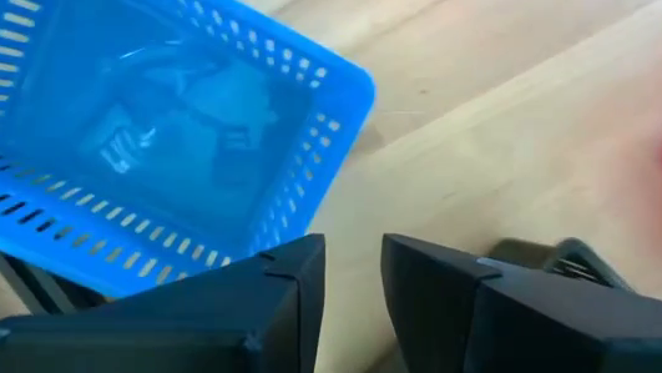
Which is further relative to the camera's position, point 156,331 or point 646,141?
point 646,141

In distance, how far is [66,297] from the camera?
17.9 centimetres

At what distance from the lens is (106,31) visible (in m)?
0.162

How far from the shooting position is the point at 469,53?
181 mm

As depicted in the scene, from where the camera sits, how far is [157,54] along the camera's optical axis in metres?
0.167

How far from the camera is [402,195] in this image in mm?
196

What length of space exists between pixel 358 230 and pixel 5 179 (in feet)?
0.502

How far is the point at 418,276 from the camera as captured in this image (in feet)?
0.266

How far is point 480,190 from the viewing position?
19.9cm

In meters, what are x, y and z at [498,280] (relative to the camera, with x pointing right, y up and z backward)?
(0.025, -0.014, -0.061)

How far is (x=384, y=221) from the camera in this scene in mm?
198

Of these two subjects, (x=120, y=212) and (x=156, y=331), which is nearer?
(x=156, y=331)

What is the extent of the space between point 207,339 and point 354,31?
0.525 ft

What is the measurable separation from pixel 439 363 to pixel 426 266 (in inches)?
0.69

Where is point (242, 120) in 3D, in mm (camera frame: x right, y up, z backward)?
(-40, 30, -179)

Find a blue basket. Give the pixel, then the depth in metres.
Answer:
(129, 120), 0.174 metres

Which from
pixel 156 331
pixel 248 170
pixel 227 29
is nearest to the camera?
pixel 156 331

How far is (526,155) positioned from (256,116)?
0.130m
